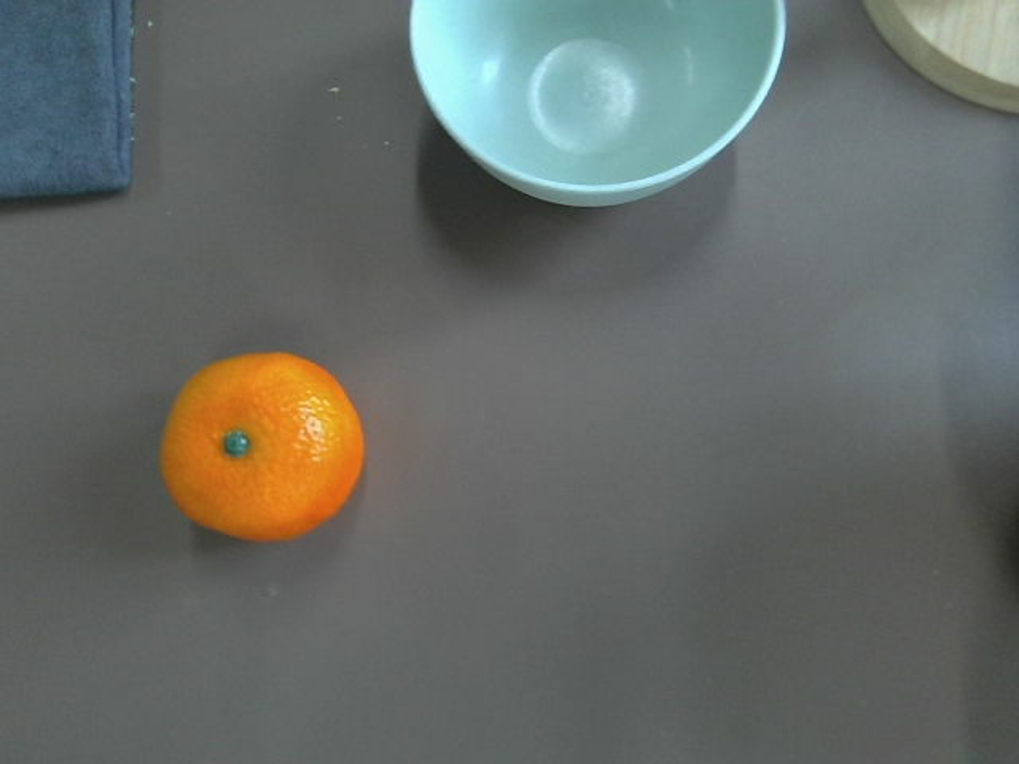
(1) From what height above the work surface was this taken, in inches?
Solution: 11.9 inches
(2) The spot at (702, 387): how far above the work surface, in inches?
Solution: 0.0 inches
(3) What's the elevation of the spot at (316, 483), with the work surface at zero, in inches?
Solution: 1.8 inches
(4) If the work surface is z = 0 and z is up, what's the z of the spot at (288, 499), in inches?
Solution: 1.9 inches
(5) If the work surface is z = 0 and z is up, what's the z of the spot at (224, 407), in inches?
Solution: 2.2 inches
